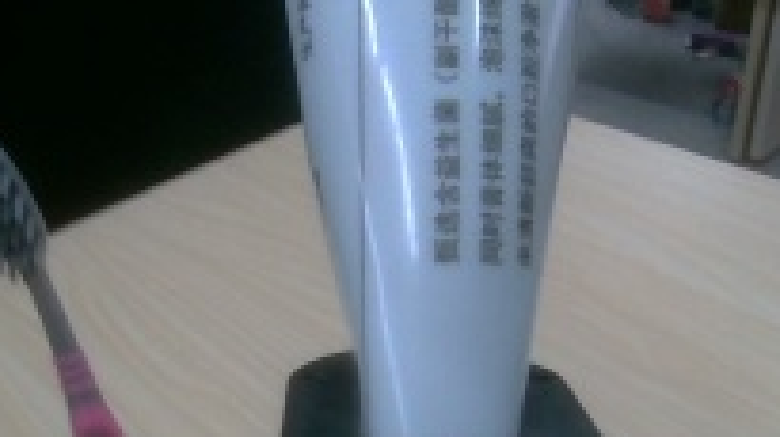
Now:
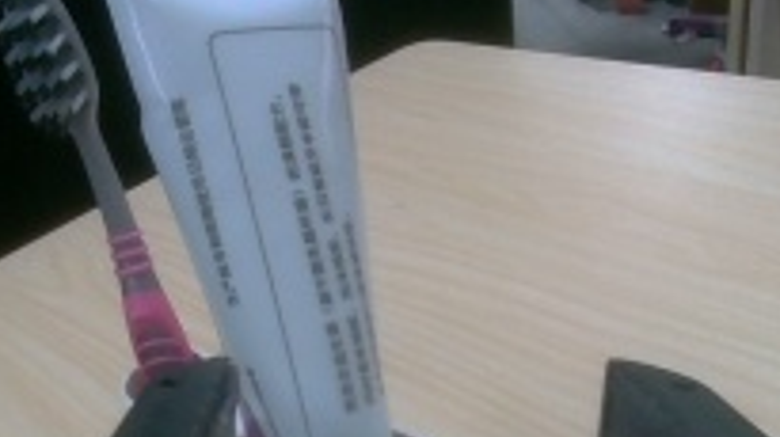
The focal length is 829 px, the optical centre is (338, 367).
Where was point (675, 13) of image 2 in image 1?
[700, 27]
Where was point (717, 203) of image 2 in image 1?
[668, 301]
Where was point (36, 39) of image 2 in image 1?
[13, 203]
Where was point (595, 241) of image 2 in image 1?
[549, 325]
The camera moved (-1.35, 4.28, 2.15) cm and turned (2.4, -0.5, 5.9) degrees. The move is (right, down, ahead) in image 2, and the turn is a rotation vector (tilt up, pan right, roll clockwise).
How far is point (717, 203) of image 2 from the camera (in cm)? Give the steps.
Same point in image 1: (668, 301)
Lens distortion: small
Without the rotation = (668, 301) rotated by (-2.4, 0.5, -5.9) degrees = (669, 302)
Parallax in y = 302 - 203 = 99 px
Pixels from centre = 302 - 367 = -65 px
Depth = (focal length * move down - pixels from centre * move ahead) / parallax = (829 * 4.28 - (-65) * 2.15) / 99 = (3548.12 - (-139.75)) / 99 = 3687.87 / 99 = 37.3 cm
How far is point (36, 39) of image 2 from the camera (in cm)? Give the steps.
Same point in image 1: (13, 203)
Lens distortion: small
Without the rotation = (13, 203) rotated by (-2.4, 0.5, -5.9) degrees = (10, 273)
Parallax in y = 273 - 39 = 234 px
Pixels from centre = 273 - 367 = -94 px
Depth = (focal length * move down - pixels from centre * move ahead) / parallax = (829 * 4.28 - (-94) * 2.15) / 234 = (3548.12 - (-202.1)) / 234 = 3750.22 / 234 = 16.0 cm
